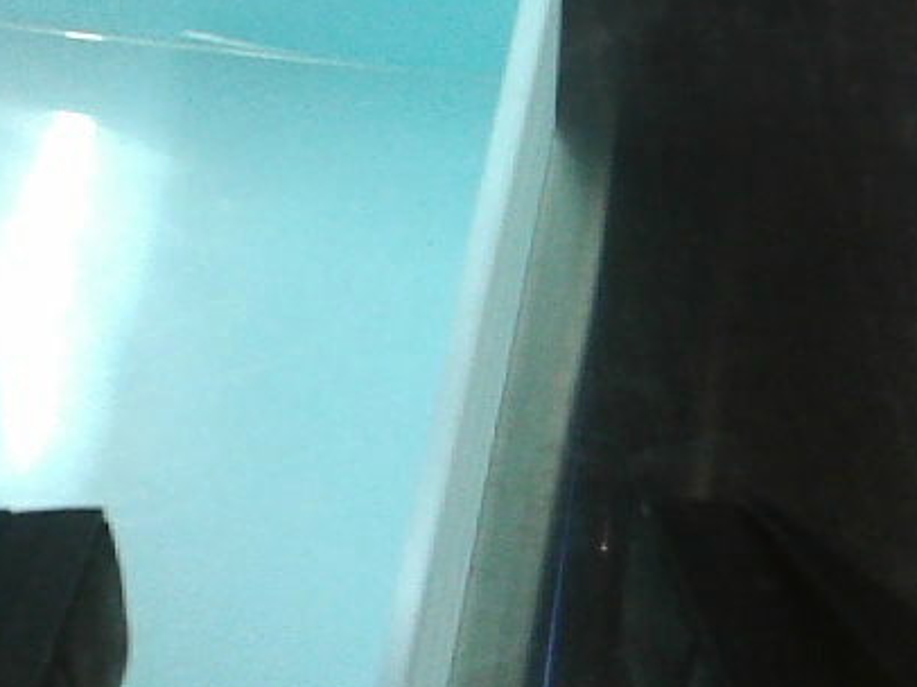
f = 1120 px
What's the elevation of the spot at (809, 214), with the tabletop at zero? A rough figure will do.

0 inches.

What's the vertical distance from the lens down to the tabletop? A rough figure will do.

10 inches.

